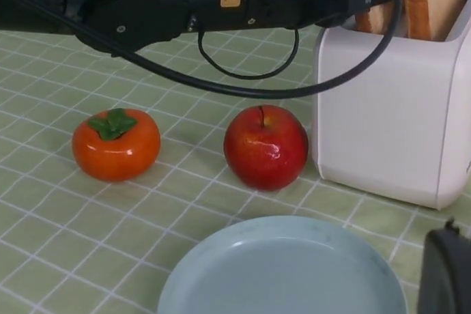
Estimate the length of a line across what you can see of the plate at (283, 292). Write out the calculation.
Physical span ≈ 18.4 cm
Edge pixels: (164, 287), (401, 287)
Span in pixels = 401 − 164 = 237 px
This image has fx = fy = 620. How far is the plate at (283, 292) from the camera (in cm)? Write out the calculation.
Distance = focal length × physical span ÷ span in pixels = 620 × 18.4 ÷ 237 = 48.1 cm
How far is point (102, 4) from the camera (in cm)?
35.6
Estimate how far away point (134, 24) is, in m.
0.374
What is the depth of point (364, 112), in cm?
50.0
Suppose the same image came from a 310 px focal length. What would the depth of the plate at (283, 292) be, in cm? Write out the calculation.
Distance = focal length × physical span ÷ span in pixels = 310 × 18.4 ÷ 237 = 24.1 cm
